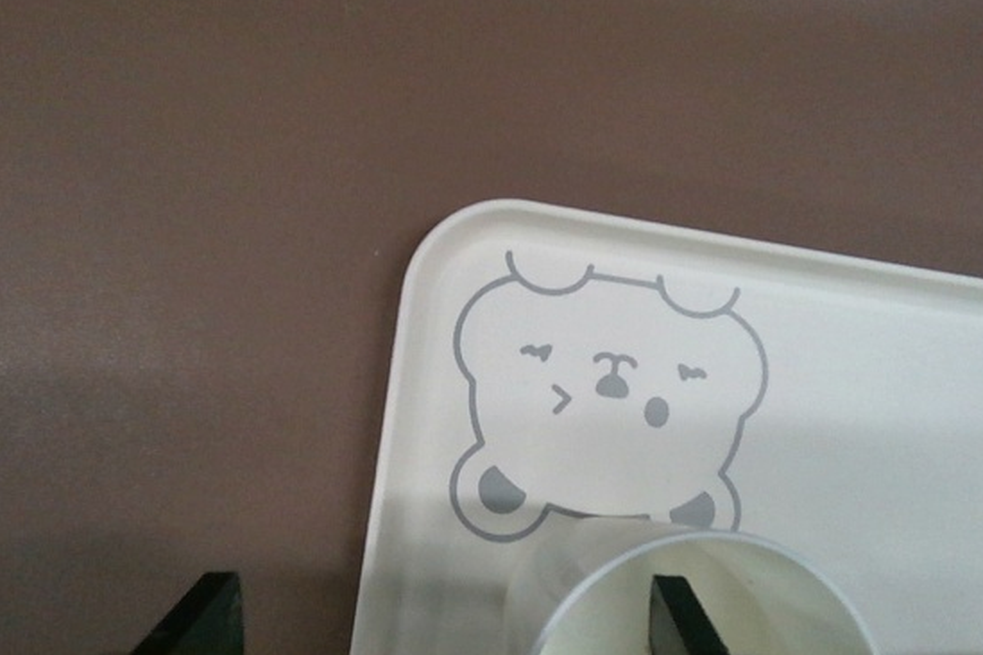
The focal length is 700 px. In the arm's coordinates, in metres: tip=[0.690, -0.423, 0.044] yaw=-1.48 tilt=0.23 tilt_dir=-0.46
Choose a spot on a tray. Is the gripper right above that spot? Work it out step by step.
Tray: pixel (914, 380)
Where the gripper would land: (436, 573)
Offset right in the image: about 0.163 m
Offset up in the image: about 0.057 m
Image right, in the arm's axes = (cos(yaw), sin(yaw)) = (cos(-1.48), sin(-1.48)) = (0.091, -0.996)
Image up, in the arm's axes = (-sin(yaw), cos(yaw)) = (0.996, 0.091)
Move = offset right * image right + offset up * image up = 0.163 * (0.091, -0.996) + 0.057 * (0.996, 0.091) = (0.072, -0.157) m
Goal = tip + move = (0.690, -0.423) + (0.072, -0.157) = (0.762, -0.580) m
Length of the move = sqrt(0.072^2 + (-0.157)^2) = 0.173 m
Lined up (within 0.02 m)? 0.173 >= 0.02, so no
